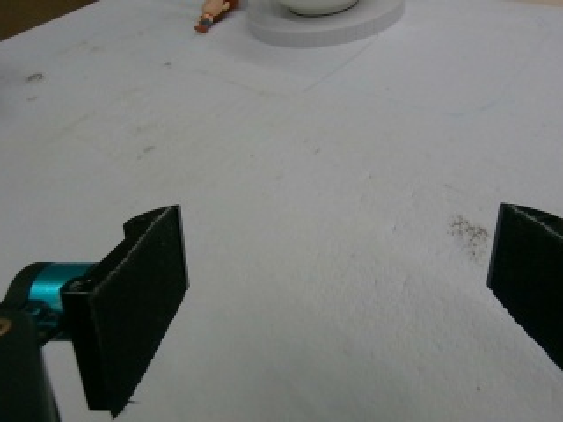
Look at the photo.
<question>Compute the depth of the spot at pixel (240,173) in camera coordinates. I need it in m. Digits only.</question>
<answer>0.248</answer>
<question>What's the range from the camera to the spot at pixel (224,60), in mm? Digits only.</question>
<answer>368</answer>
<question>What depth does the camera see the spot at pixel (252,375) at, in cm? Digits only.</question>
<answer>15.9</answer>
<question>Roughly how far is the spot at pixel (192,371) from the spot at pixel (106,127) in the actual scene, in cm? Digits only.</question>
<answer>23.1</answer>
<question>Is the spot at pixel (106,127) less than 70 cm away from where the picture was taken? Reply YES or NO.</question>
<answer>YES</answer>
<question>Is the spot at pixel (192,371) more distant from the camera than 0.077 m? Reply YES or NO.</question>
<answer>YES</answer>
